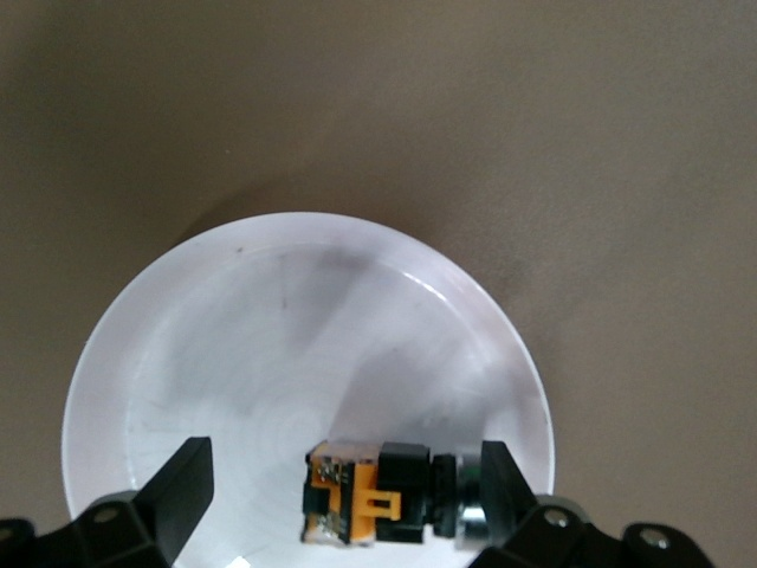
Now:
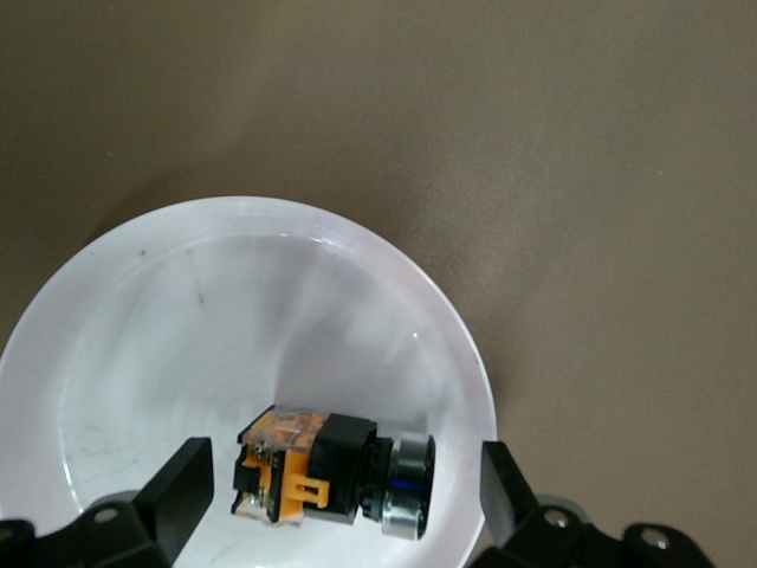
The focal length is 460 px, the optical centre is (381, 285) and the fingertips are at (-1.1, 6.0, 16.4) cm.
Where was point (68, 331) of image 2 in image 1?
[157, 311]
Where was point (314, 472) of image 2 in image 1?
[383, 485]
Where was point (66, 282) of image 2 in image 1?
[168, 265]
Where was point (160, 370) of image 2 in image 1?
[232, 364]
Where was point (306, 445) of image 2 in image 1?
[374, 457]
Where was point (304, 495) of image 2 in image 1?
[376, 510]
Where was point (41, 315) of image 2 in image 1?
[138, 292]
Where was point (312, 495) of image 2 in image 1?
[384, 509]
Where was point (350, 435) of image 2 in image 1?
[411, 451]
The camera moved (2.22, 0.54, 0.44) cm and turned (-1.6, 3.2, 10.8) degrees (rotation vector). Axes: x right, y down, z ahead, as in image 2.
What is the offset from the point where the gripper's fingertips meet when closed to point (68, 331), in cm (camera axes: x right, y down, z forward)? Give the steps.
Same point in image 1: (157, 311)
Lens distortion: small
Without the rotation = (157, 311) rotated by (1.6, -3.2, -10.8) degrees = (133, 344)
Parallax in x = 133 - 68 = 65 px
Pixels from centre = 133 - 381 = -248 px
Depth = (focal length * move right - pixels from centre * move ahead) / parallax = (460 * 2.22 - (-248) * 0.44) / 65 = (1021.2 - (-109.12)) / 65 = 1130.32 / 65 = 17.4 cm
Right of the camera ~ -12.0 cm
Down from the camera ~ 1.8 cm
Offset = (right, down, depth) - fingertips = (-12.0, 1.8, 17.4) - (-1.1, 6.0, 16.4) = (-10.9, -4.2, 1.0) cm
Between the fingers? no
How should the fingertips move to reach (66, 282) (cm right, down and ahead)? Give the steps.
Same point in image 1: (168, 265)
Lens distortion: small
Without the rotation = (168, 265) rotated by (1.6, -3.2, -10.8) degrees = (135, 295)
Parallax in x = 135 - 66 = 69 px
Pixels from centre = 135 - 381 = -246 px
Depth = (focal length * move right - pixels from centre * move ahead) / parallax = (460 * 2.22 - (-246) * 0.44) / 69 = (1021.2 - (-108.24)) / 69 = 1129.44 / 69 = 16.4 cm
Right of the camera ~ -11.4 cm
Down from the camera ~ -0.1 cm
Offset = (right, down, depth) - fingertips = (-11.4, -0.1, 16.4) - (-1.1, 6.0, 16.4) = (-10.3, -6.1, 0.0) cm
Between the fingers? no
